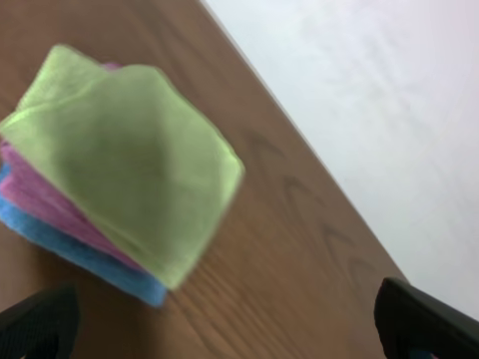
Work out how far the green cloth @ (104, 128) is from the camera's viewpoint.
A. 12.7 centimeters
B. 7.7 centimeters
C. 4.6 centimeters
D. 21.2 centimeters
D.
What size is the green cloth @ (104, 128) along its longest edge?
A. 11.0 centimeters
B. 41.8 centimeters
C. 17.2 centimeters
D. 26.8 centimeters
C.
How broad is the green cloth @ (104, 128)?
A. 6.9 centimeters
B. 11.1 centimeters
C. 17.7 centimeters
B.
